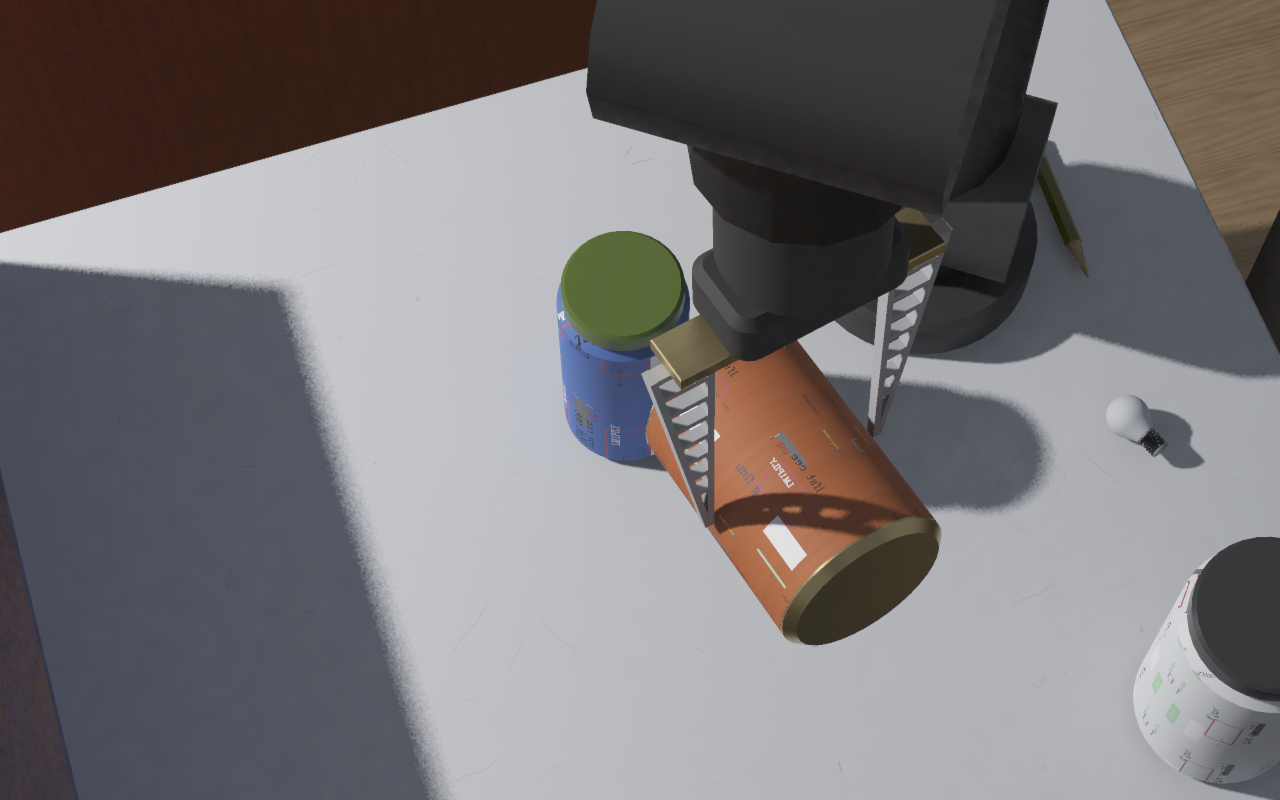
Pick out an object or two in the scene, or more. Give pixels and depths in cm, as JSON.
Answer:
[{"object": "pencil", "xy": [1061, 213], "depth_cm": 142.1}, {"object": "bulb", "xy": [1134, 423], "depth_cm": 135.2}]

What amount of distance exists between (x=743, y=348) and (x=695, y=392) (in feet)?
0.156

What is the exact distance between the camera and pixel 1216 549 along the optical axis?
1343 mm

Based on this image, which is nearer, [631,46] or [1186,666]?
[631,46]

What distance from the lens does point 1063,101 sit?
1464mm

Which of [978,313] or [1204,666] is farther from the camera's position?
[978,313]

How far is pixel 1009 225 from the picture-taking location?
1280 mm

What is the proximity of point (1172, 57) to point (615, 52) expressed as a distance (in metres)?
1.858

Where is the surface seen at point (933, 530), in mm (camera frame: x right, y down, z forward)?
(113, 50, 944)

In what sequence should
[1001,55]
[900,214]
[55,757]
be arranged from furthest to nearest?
1. [55,757]
2. [1001,55]
3. [900,214]

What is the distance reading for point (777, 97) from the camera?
0.699 metres

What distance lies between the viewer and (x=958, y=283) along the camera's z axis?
4.506 ft

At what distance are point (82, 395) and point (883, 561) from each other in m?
0.610

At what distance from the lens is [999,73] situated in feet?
3.821

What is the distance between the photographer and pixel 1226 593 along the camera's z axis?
1.177 meters

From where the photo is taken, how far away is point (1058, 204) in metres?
1.423

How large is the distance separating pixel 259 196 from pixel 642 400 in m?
0.294

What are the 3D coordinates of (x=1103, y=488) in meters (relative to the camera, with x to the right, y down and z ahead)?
(0.256, 0.049, 1.359)
